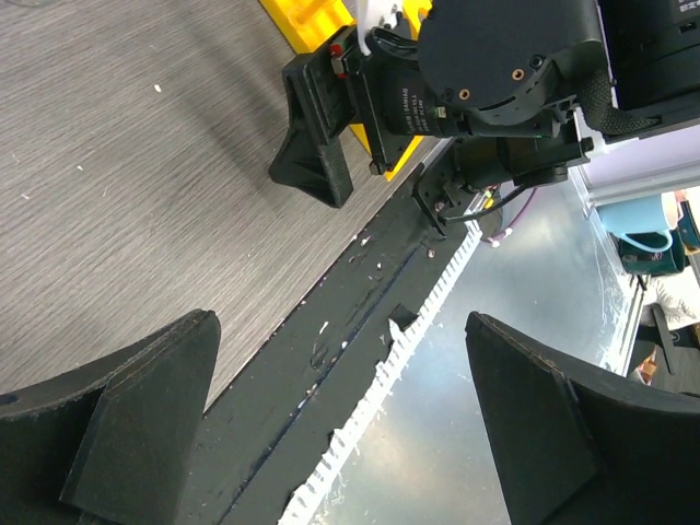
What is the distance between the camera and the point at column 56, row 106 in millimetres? Approximately 261 millimetres.
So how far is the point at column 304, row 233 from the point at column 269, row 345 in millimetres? Just about 99 millimetres.
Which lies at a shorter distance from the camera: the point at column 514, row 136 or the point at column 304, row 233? The point at column 514, row 136, I think.
